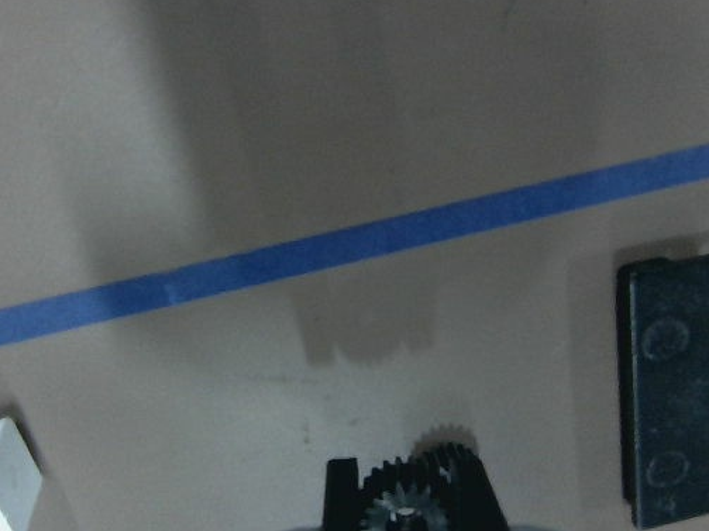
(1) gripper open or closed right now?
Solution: Looks closed, or nearly so
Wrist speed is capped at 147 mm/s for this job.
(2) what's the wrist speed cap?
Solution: 147 mm/s
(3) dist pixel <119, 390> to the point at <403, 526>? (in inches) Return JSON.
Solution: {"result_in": 3.3}
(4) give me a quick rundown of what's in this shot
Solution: A pale surface crossed by a strip of blue tape, with a dark block at the right edge, a bit of a white object at lower left, and black toothed parts at the bottom.
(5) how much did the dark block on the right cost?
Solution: Can't tell the price from a photo.
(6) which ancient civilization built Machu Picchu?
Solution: The Inca
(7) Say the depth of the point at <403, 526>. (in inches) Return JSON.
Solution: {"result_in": 6.0}
